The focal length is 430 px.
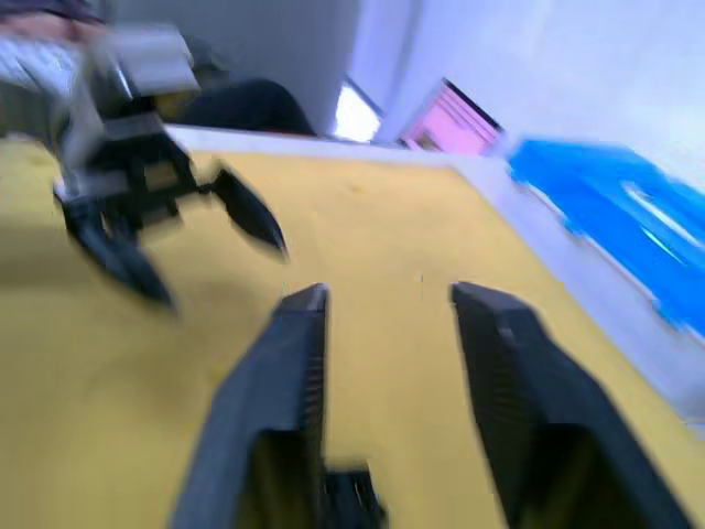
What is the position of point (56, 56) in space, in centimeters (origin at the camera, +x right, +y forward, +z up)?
(-16.9, 24.0, 11.5)

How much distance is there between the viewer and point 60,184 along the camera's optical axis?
0.768 feet

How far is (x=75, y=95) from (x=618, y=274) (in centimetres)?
47.2

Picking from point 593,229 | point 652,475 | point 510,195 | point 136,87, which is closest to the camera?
point 652,475

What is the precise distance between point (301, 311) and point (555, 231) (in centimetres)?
49.5

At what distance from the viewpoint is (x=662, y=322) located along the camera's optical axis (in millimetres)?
390

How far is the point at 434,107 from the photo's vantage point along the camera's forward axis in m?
1.26

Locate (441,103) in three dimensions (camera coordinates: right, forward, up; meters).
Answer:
(0.238, 1.233, 0.450)

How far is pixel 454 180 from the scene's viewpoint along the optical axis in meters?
0.60

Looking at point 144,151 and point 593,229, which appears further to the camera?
point 593,229

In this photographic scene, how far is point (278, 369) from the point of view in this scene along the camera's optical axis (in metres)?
0.07

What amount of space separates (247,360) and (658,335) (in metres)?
0.43

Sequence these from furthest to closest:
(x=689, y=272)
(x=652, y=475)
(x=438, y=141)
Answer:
(x=438, y=141), (x=689, y=272), (x=652, y=475)

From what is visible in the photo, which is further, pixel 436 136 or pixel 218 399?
pixel 436 136

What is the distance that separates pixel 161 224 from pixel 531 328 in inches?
9.74

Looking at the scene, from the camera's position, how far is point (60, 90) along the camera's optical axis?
0.23 meters

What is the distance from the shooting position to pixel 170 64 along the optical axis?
196 millimetres

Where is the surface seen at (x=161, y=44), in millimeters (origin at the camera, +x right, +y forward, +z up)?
(-89, 195, 99)

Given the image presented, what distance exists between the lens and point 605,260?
45.3cm

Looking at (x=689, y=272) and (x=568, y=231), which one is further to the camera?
(x=568, y=231)

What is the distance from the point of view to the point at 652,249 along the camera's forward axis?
1.340 ft

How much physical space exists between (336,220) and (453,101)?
90.1 cm

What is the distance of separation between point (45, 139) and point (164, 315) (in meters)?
0.12
